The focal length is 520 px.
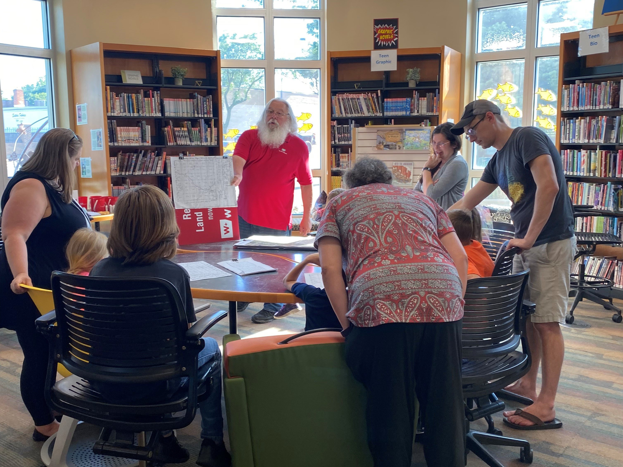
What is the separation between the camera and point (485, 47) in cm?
643

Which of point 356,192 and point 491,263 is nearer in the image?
point 356,192

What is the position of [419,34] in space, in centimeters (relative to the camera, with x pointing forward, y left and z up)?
(635, -131, 242)

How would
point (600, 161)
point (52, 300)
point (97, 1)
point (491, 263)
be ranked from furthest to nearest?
1. point (97, 1)
2. point (600, 161)
3. point (491, 263)
4. point (52, 300)

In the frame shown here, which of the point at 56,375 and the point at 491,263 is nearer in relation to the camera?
the point at 56,375

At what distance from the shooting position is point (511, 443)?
2.17 metres

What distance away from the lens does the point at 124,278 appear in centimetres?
153

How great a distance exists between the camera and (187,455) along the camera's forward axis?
221 cm

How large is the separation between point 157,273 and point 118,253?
0.15 metres

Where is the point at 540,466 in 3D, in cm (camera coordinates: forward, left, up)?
(215, -94, -96)

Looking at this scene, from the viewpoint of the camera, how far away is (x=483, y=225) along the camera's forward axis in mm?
2936

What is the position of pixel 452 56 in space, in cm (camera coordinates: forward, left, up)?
(608, -165, 207)

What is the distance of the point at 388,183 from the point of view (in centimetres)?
180

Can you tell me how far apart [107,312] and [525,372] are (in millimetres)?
1547

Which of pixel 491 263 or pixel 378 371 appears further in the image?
pixel 491 263

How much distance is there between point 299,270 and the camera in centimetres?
209

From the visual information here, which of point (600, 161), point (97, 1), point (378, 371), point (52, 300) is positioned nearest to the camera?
point (378, 371)

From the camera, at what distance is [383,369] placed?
59.7 inches

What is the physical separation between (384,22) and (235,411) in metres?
5.23

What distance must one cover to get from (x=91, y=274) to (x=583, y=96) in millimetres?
4907

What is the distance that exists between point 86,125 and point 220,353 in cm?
478

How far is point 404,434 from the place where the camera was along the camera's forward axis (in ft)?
5.06

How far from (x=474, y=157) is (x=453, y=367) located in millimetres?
5561
